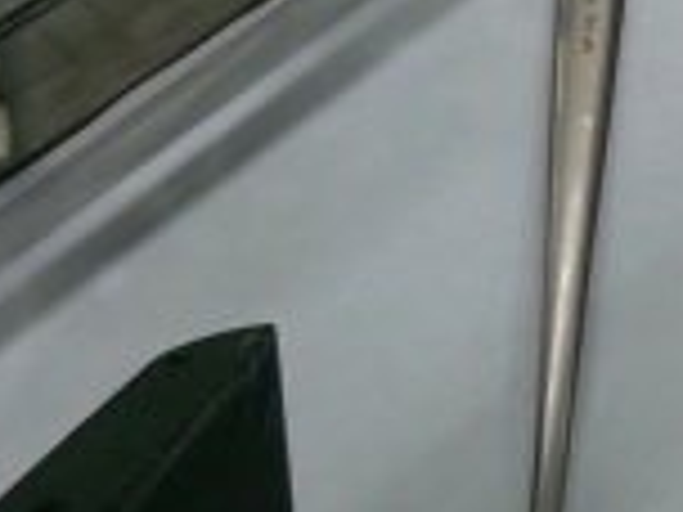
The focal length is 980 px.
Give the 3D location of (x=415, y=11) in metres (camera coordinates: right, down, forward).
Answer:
(0.015, -0.046, 0.188)

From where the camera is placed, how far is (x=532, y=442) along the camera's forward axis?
0.156 metres

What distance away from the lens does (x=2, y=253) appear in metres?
0.184

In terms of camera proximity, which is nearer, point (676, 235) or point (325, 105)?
point (676, 235)

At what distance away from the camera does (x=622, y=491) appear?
151 millimetres

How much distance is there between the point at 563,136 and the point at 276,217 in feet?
0.172

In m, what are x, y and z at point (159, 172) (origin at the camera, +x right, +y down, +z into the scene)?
(-0.030, -0.014, 0.185)

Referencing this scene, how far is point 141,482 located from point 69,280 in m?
0.111

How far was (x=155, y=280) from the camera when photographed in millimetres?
177

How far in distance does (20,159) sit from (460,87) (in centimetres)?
7.6

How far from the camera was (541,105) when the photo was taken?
17.7 centimetres

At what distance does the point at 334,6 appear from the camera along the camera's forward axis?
0.627 ft

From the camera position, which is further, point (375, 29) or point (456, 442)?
point (375, 29)

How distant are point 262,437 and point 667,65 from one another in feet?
0.389

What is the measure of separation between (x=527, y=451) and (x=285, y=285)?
5.0 centimetres

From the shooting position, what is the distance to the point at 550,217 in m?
0.168

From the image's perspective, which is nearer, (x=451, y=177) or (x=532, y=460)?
(x=532, y=460)

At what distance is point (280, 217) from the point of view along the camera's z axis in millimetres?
178

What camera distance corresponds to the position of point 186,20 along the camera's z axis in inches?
7.11

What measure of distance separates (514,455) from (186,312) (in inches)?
2.38

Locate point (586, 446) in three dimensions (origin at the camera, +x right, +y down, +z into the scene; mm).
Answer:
(40, 31, 154)
